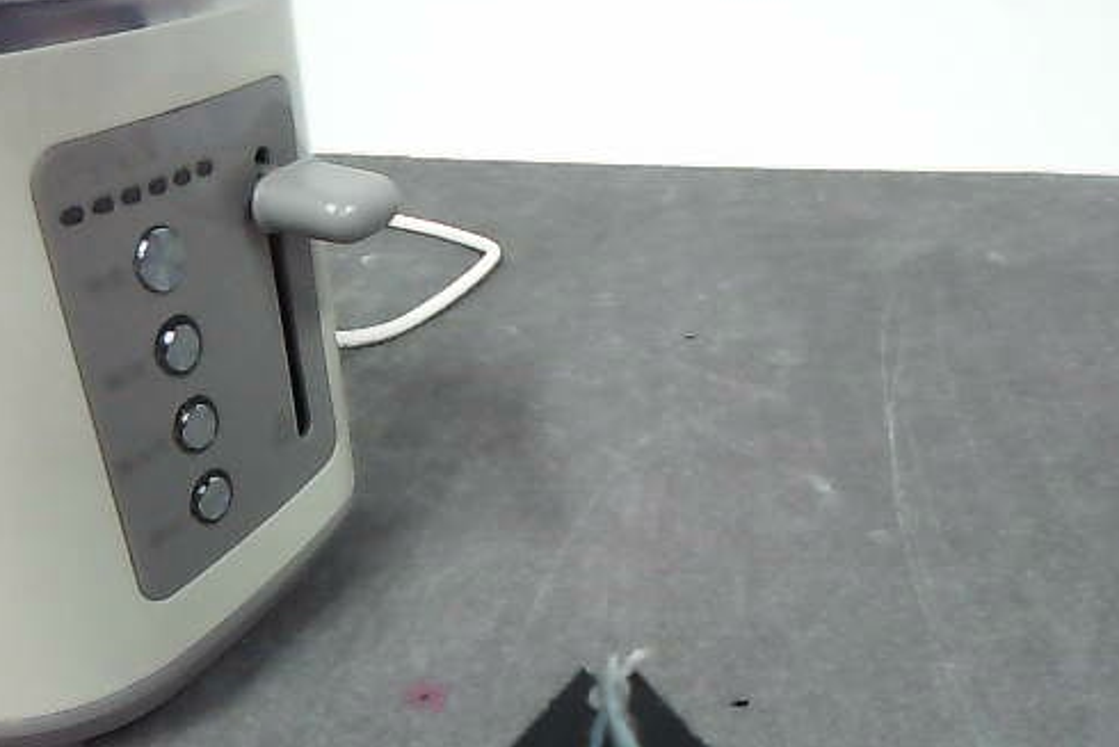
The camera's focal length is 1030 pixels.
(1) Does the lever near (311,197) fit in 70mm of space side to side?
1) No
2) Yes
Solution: 2
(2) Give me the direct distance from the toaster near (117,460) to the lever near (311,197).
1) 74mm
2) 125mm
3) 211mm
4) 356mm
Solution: 1
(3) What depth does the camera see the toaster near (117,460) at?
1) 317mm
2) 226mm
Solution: 2
